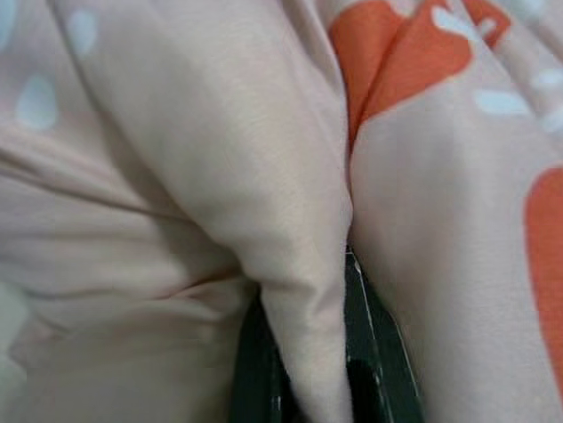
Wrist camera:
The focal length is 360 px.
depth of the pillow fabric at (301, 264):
6.3 cm
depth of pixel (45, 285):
9.5 cm
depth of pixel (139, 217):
9.0 cm
